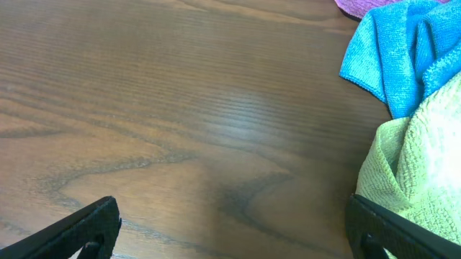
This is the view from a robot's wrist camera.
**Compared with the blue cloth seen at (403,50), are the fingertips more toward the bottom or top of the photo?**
Bottom

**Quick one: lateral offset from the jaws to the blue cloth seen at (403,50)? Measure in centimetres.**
Right: 15.0 centimetres

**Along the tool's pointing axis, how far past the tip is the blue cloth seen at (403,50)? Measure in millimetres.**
138 millimetres

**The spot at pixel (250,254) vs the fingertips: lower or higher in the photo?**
Lower

